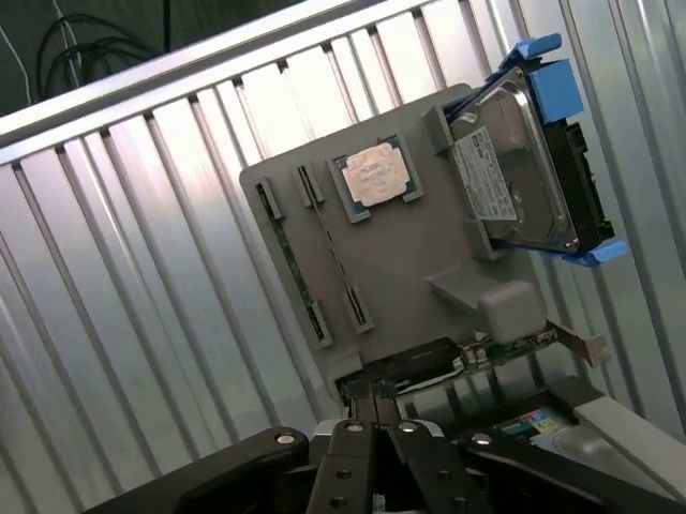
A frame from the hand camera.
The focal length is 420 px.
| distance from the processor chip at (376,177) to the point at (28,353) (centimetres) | 33.8 |
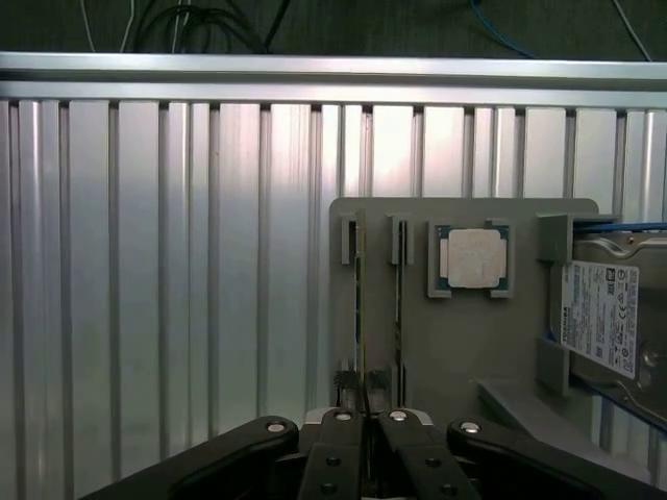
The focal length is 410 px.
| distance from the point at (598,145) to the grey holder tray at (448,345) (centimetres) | 19.6 |
